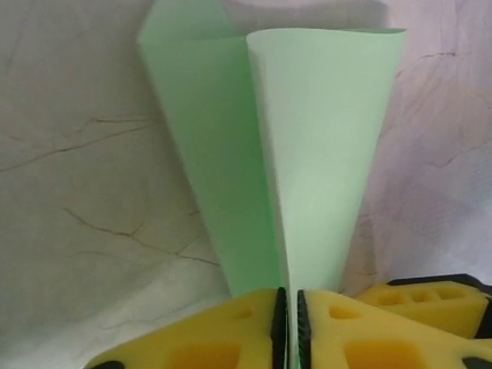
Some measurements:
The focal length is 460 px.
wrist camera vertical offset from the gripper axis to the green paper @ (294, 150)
Up: 1.7 cm
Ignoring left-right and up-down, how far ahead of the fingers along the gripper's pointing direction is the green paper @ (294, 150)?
About 3.9 cm
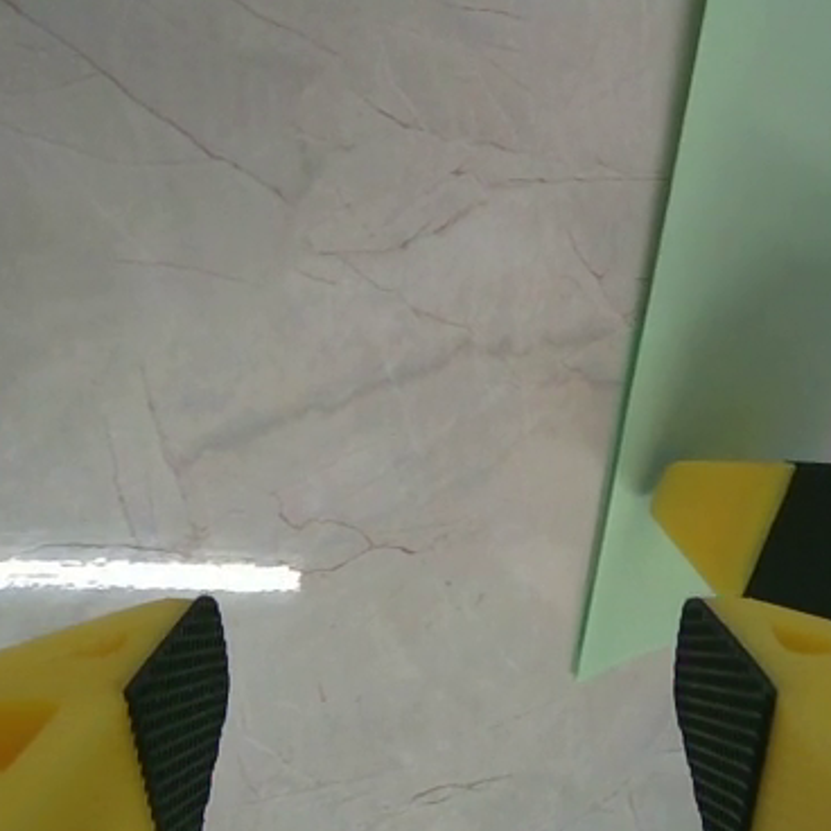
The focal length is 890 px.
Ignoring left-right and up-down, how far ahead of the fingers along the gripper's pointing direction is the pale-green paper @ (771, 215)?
About 16.2 cm
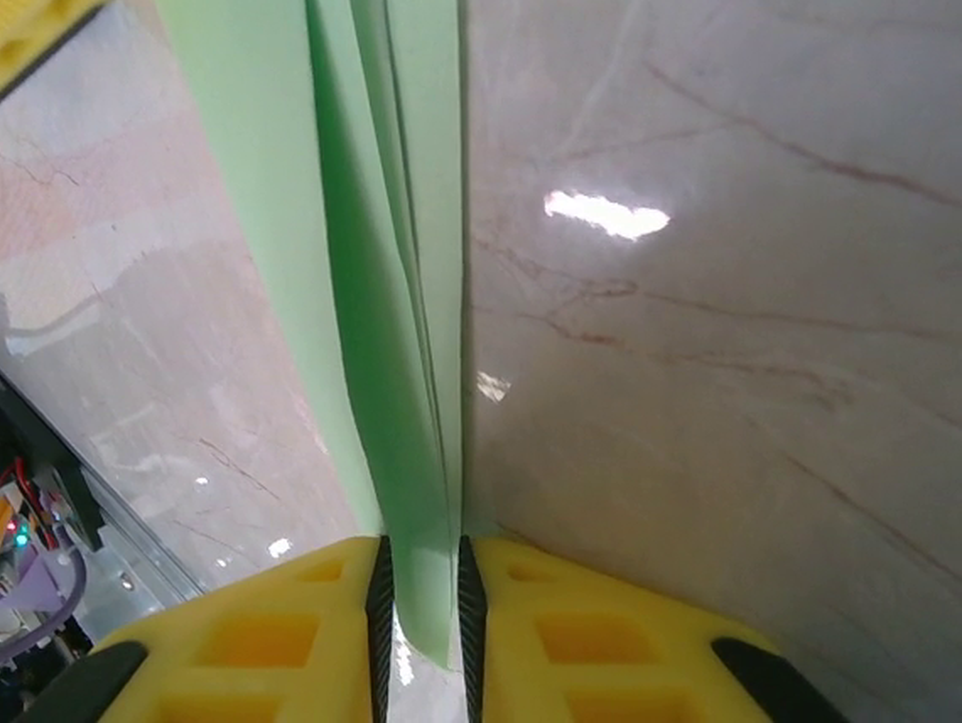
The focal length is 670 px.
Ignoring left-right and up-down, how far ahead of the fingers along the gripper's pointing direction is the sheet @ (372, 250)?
About 0.7 cm
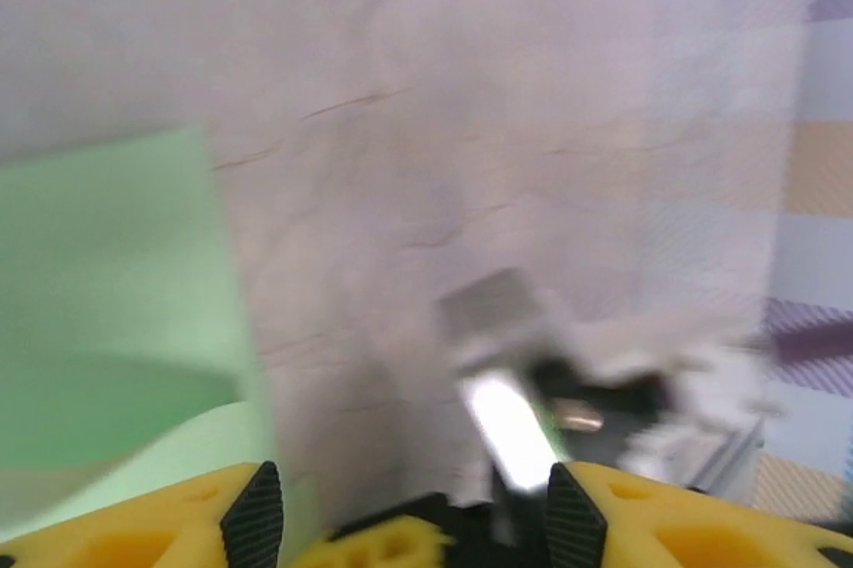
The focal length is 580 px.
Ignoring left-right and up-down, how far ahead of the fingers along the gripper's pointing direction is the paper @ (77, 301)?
About 3.2 cm
